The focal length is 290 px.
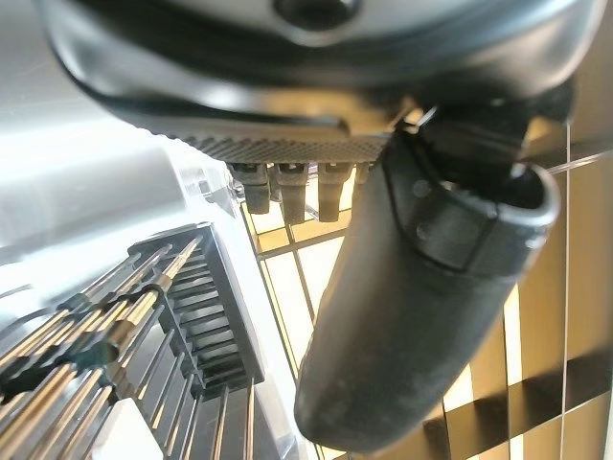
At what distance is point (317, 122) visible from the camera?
61 mm

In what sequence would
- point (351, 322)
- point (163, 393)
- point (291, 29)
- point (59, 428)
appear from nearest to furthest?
1. point (291, 29)
2. point (351, 322)
3. point (59, 428)
4. point (163, 393)

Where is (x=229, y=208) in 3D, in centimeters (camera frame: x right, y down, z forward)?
(-10.6, -4.1, 34.6)

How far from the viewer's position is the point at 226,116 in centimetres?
6.0

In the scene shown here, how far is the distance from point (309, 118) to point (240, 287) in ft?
1.051

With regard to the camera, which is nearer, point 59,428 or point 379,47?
point 379,47

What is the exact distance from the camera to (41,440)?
0.482ft

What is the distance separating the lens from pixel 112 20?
0.045 m

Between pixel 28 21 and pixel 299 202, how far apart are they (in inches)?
12.95

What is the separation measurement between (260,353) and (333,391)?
1.081 feet

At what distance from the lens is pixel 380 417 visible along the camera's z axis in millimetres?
75

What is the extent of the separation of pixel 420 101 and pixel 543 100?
2.1cm

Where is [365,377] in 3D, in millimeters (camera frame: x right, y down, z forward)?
(11, 32, 71)

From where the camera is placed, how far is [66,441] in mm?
162

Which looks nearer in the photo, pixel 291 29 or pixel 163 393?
pixel 291 29

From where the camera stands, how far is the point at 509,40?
4.4cm

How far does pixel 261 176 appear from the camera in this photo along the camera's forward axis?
12.5 centimetres

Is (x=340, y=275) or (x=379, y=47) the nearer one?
(x=379, y=47)

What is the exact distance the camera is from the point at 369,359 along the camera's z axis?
0.069 m

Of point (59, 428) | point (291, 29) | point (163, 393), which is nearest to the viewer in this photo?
point (291, 29)

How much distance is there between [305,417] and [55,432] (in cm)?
15.4

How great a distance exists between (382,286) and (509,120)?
3.8cm

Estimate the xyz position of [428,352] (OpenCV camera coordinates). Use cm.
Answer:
(2.3, 2.3, 6.3)
